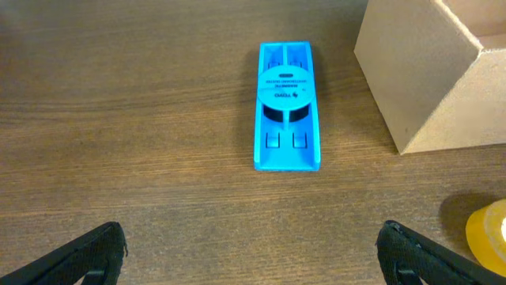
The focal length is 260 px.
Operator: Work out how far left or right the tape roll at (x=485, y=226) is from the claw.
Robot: right: 148 mm
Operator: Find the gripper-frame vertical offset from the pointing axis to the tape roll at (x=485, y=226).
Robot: down: 47 mm
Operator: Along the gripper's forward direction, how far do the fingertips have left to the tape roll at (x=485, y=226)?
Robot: approx. 52 mm
